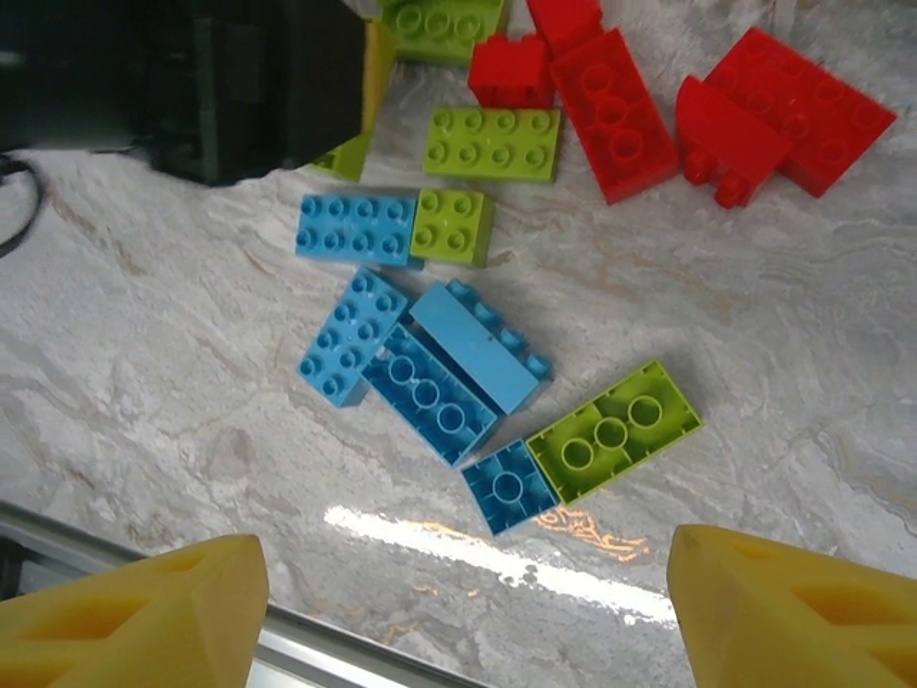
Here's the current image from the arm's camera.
Q: Which horizontal direction does the green brick @ x=645, y=414 take toward the blue brick @ x=469, y=330 in this image, right or left?
A: Left
Q: If you use the red lego @ x=632, y=154 as a reference, is the blue brick @ x=469, y=330 on the left or the right in the photo?
A: Left
Q: Which vertical image direction gets the gripper out of the way of the red lego @ x=632, y=154?
A: Down
Q: in the photo, does the blue brick @ x=469, y=330 have to go down or up to get to the red lego @ x=632, y=154?
A: Up
Q: Which direction on screen, down or up, brings the red lego @ x=632, y=154 to the green brick @ x=645, y=414?
A: Down
